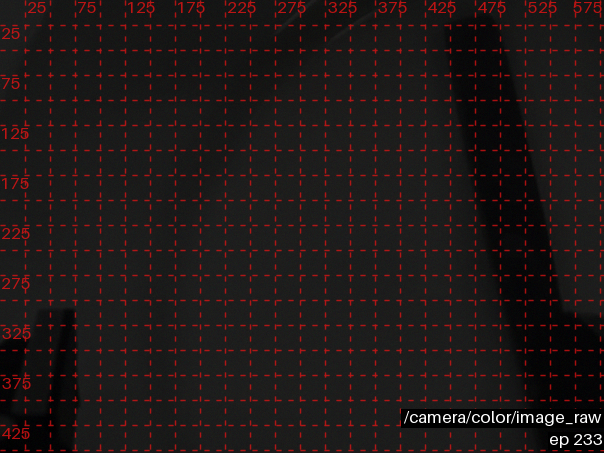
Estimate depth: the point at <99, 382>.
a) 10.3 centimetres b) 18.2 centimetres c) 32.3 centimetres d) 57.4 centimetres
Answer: b)
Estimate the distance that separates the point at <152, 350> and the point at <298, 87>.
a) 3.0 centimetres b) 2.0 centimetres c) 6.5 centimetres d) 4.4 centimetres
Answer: c)
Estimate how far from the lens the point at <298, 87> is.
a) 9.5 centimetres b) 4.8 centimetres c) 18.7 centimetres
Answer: c)
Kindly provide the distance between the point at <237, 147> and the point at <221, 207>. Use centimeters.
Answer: 1.4 centimetres.
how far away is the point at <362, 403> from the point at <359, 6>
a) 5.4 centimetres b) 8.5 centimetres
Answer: b)
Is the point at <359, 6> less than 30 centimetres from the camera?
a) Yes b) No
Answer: a)
